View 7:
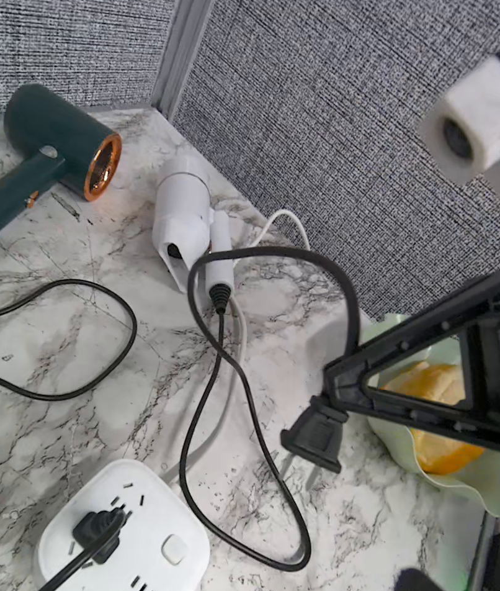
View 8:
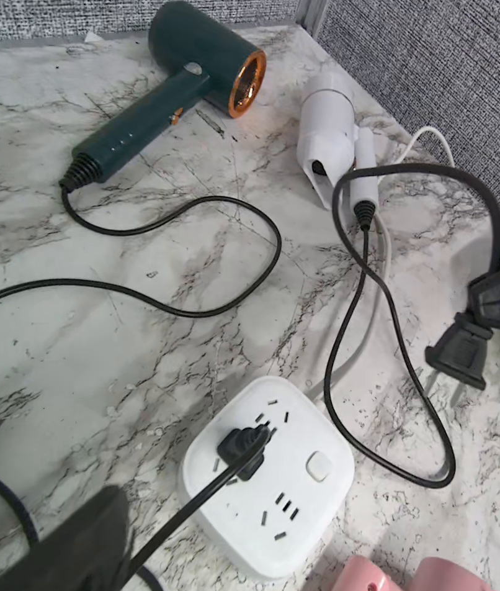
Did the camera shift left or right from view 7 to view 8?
left
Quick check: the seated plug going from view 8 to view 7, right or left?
left
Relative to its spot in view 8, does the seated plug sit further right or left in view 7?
left
